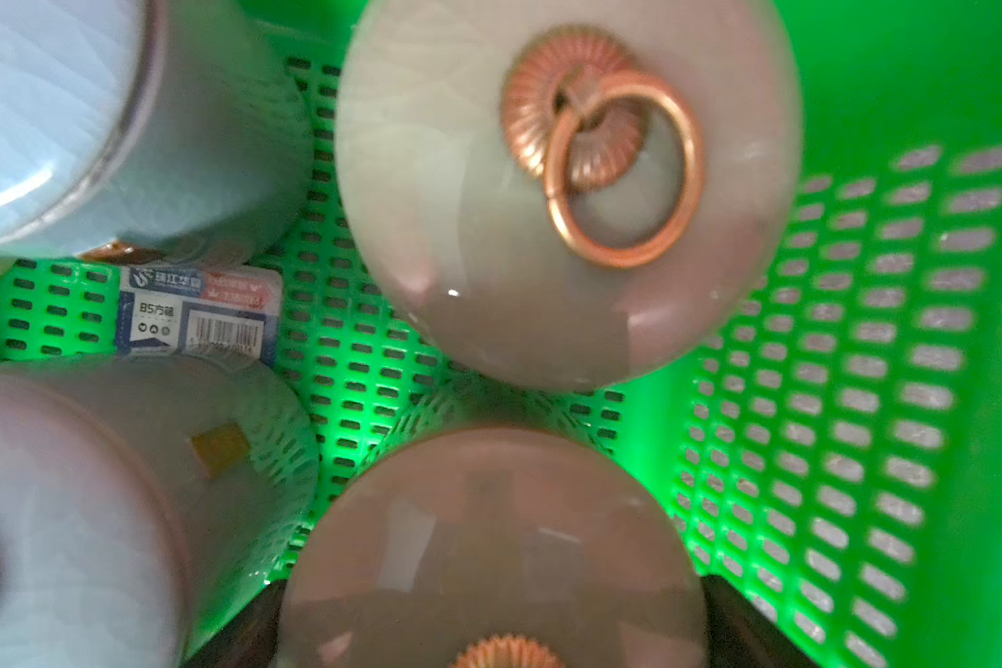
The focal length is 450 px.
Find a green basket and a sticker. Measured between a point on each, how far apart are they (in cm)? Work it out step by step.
Green basket: at (875, 453), depth ≈ 9.7 cm
Sticker: at (193, 311), depth ≈ 15.7 cm
Gap in the image plane ≈ 19.0 cm
Depth gap = 15.7 − 9.7 = 6.0 cm
Distance = √(gap in the image plane² + depth gap²) = √(19.0² + 6.0²) = 19.9 cm
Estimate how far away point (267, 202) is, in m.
0.13
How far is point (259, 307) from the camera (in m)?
0.16
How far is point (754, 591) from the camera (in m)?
0.12
